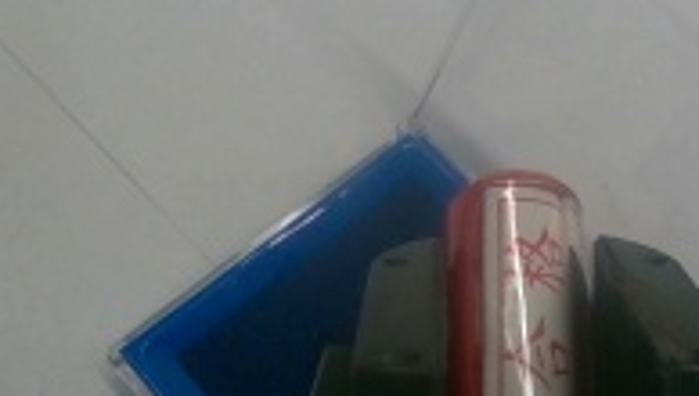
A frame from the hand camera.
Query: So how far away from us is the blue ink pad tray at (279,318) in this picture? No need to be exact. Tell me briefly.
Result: Looks like 17 centimeters.
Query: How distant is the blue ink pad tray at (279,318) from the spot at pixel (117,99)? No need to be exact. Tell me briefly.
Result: My estimate is 8 centimeters.
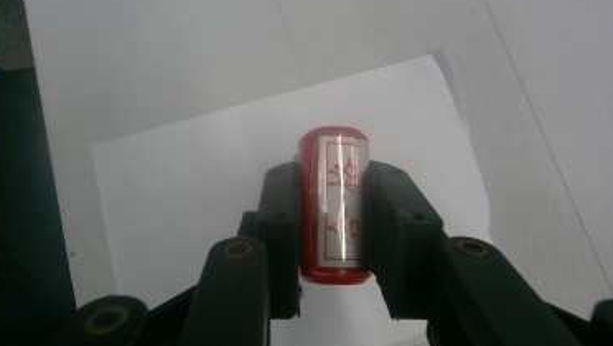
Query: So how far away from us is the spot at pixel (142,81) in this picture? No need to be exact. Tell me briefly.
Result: Looks like 15 centimeters.
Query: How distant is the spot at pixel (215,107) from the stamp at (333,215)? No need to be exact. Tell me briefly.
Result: My estimate is 8 centimeters.
